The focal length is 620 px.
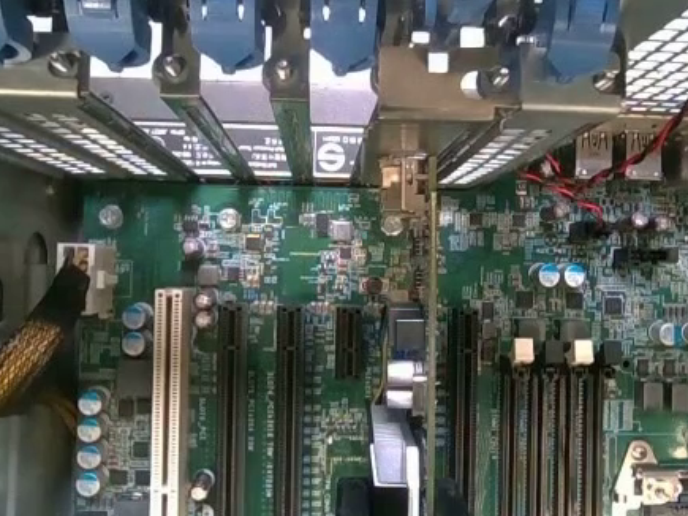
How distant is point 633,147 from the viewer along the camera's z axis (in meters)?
0.215

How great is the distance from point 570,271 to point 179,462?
15.2cm

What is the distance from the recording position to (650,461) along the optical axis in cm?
22.7

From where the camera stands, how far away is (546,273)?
0.222 metres

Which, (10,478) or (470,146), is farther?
(10,478)

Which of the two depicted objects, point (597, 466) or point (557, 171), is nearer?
point (557, 171)

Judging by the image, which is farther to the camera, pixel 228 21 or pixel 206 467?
pixel 206 467

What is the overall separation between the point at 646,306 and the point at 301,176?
136mm

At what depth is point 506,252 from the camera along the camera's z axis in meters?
0.229

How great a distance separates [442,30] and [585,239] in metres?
0.138

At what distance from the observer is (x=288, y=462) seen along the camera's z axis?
22.1 centimetres

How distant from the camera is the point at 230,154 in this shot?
176 millimetres

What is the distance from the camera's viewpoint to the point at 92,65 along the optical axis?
0.116 metres

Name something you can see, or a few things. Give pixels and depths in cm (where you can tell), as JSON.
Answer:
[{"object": "gpu", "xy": [429, 377]}, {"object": "memory strips", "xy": [554, 409], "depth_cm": 22.4}]

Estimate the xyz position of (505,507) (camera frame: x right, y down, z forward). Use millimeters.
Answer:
(58, 90, 224)

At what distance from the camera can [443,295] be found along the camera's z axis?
227 mm

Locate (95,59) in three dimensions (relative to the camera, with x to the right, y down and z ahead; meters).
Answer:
(-0.046, -0.037, 0.115)

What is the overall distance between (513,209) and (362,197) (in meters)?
0.056
